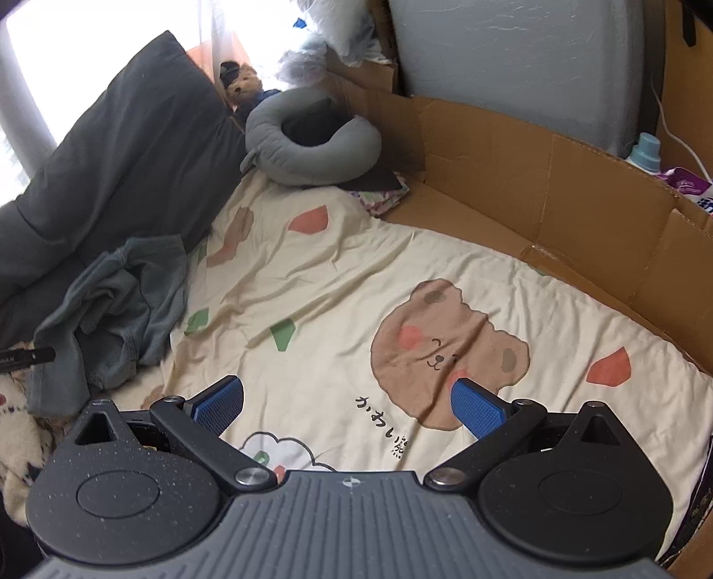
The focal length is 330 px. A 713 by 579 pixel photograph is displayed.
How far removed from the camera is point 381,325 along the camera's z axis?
0.471 metres

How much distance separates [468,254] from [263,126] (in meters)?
0.461

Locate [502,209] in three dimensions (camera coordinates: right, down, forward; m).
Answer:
(0.273, -0.174, 0.553)

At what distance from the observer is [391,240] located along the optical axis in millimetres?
564

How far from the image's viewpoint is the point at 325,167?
1.909 feet

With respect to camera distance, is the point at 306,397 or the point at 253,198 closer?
the point at 306,397

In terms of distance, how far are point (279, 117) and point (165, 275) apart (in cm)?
39.3

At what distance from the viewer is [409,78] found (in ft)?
1.784

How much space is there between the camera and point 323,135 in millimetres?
624

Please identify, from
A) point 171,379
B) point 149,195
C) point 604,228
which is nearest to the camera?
point 604,228

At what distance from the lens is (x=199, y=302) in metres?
0.567

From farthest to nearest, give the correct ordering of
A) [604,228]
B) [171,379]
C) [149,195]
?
[149,195] → [171,379] → [604,228]

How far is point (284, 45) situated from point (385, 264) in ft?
1.820

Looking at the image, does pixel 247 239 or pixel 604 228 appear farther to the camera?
pixel 247 239

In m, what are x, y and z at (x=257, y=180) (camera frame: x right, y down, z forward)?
(-0.203, -0.263, 0.657)

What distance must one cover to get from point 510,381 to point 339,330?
9.71 inches

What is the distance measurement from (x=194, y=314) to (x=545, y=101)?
680 millimetres

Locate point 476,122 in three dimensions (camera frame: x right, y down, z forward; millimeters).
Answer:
(207, -306, 475)

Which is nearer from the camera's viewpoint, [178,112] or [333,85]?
[178,112]

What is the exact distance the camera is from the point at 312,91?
2.062 ft

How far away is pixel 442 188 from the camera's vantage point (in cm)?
66.0

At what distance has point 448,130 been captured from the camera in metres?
0.538

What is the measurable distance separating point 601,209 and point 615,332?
0.176 metres
